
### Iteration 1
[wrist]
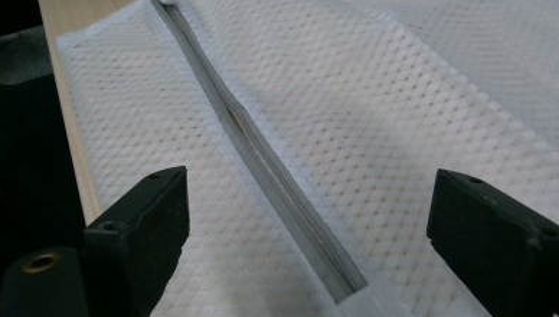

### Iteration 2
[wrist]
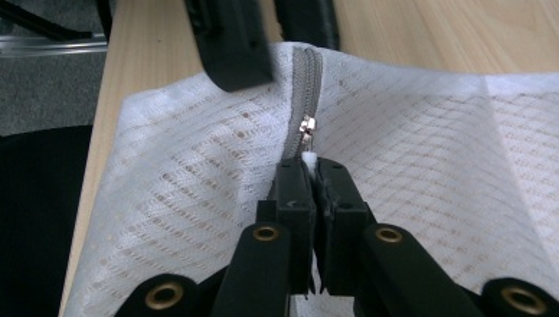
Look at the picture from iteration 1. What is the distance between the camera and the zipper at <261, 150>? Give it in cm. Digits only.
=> 17.0
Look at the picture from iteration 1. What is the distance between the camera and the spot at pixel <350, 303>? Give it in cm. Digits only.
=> 13.2
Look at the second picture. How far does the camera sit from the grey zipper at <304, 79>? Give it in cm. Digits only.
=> 12.1
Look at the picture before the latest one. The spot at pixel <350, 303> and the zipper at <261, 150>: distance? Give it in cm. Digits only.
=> 8.6
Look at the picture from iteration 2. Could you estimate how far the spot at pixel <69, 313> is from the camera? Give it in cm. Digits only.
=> 12.2
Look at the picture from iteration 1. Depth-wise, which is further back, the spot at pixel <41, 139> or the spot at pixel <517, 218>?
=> spot at pixel <41, 139>
